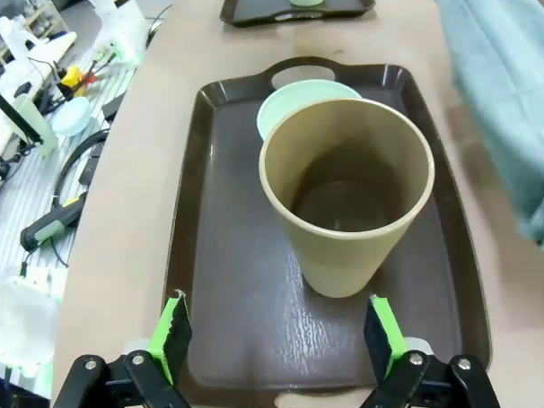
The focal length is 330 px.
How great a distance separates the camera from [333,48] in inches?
18.08

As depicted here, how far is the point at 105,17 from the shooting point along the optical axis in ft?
2.309

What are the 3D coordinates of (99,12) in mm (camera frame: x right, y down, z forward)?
(-468, -525, 689)

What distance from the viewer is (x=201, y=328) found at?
282 mm

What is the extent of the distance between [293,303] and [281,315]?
0.015 m

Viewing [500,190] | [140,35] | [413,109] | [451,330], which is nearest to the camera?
[451,330]

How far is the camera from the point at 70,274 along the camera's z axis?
13.35 inches

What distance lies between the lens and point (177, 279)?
296 millimetres

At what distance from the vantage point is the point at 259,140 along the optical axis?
38.1cm

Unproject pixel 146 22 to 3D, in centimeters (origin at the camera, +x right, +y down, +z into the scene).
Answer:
(-36.4, -53.0, 79.9)

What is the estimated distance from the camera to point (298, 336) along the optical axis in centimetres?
26.4

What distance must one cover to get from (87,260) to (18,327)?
201 mm

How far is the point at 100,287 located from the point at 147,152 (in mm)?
186

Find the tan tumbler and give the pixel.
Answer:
(349,195)

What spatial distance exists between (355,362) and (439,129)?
0.282 m

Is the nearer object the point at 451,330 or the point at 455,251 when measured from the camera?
the point at 451,330

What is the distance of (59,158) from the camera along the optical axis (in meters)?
0.673
